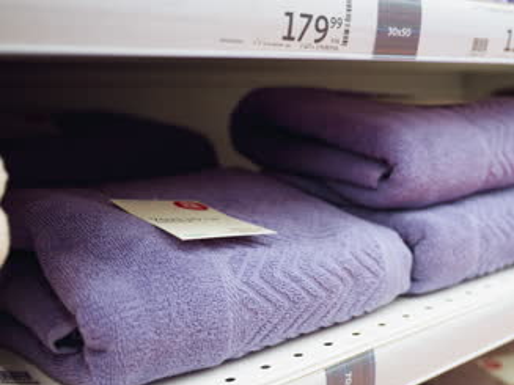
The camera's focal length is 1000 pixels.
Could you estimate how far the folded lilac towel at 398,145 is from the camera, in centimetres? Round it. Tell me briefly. Somewhere near 82 cm.
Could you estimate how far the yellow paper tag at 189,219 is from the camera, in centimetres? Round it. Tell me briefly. Somewhere near 75 cm.
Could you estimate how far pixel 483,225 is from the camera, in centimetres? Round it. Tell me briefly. Somewhere near 88 cm.
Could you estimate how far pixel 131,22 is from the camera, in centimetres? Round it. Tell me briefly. Somewhere near 63 cm.
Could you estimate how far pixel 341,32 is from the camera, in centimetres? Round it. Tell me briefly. Somewhere near 73 cm.
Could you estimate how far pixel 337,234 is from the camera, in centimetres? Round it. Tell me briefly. Somewhere near 80 cm.
